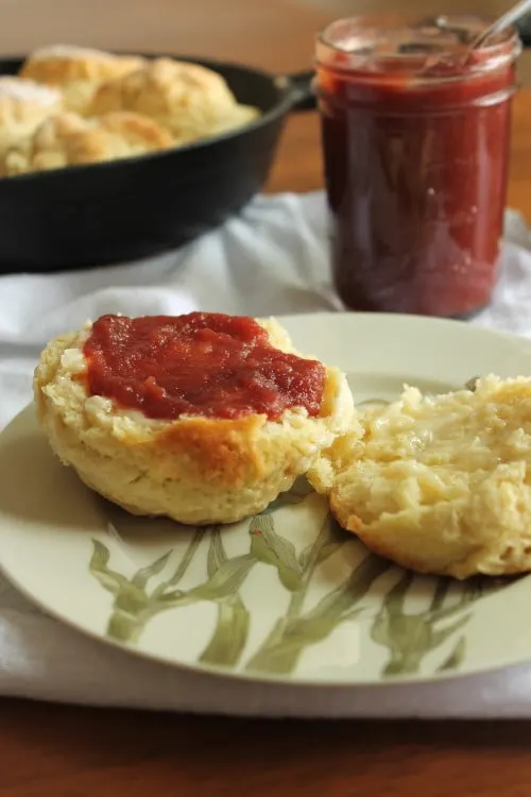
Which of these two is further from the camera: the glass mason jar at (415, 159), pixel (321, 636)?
The glass mason jar at (415, 159).
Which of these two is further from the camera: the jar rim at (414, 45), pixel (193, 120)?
Pixel (193, 120).
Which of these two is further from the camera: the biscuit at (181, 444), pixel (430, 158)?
Pixel (430, 158).
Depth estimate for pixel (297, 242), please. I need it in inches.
22.3 inches.
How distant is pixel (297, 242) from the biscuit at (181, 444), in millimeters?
226 millimeters.
